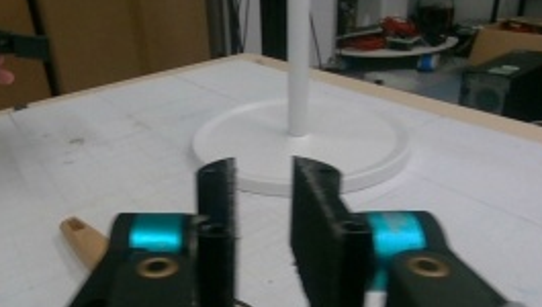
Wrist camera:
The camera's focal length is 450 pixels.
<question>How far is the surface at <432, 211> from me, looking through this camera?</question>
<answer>about 33.1cm</answer>
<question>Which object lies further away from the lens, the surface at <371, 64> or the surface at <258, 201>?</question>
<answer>the surface at <371, 64></answer>
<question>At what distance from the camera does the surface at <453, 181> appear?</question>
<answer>about 37.0cm</answer>
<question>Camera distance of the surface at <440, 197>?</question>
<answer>about 34.9cm</answer>
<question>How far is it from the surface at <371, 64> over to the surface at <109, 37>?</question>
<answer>about 190.6cm</answer>
